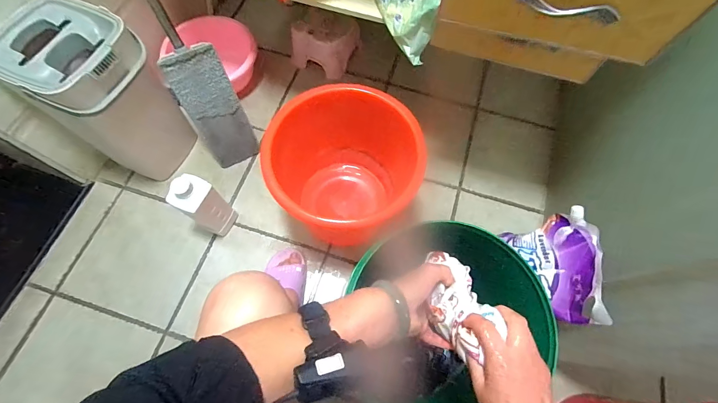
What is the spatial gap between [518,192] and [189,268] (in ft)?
3.100

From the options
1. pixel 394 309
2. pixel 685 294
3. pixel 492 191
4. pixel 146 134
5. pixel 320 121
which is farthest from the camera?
pixel 492 191

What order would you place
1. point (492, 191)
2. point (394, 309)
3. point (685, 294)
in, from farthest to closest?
point (492, 191) → point (685, 294) → point (394, 309)

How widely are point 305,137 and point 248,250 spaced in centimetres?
34.1

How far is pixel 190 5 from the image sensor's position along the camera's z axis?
1.059 meters

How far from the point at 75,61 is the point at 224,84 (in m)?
0.278

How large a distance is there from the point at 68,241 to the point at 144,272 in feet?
0.766

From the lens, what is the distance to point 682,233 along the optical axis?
0.539 metres

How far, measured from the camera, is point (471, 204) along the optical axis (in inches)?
37.59

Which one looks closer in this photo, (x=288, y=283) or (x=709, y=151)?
(x=709, y=151)

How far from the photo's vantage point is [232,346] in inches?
11.69

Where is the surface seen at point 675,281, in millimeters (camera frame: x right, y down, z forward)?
(517, 130, 540)

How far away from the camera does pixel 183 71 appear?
0.725 m

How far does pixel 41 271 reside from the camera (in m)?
0.830

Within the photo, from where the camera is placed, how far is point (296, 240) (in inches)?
34.79

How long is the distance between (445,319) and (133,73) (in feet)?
2.498

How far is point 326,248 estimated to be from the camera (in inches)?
35.01

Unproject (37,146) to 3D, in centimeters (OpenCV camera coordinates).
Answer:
(-74.1, -12.6, 76.4)

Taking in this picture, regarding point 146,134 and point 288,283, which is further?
point 146,134

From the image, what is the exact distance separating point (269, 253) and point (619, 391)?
992 mm

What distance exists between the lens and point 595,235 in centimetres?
68.3

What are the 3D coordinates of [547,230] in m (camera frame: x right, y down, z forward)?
(0.431, 0.067, 0.755)

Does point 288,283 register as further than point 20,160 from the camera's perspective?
No
